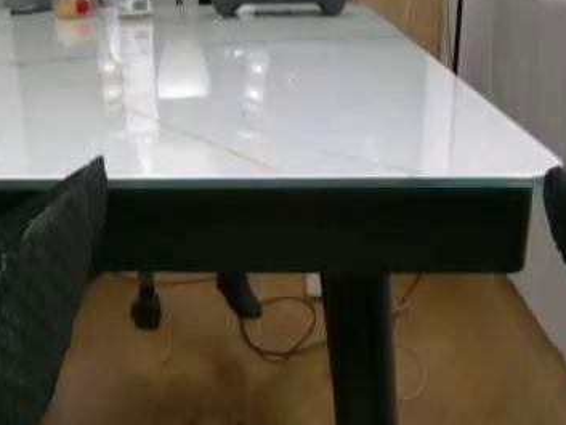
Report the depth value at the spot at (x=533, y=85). 148.2 centimetres
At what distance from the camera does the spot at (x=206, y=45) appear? 58.6 centimetres
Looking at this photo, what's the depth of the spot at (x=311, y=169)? 27.4 centimetres
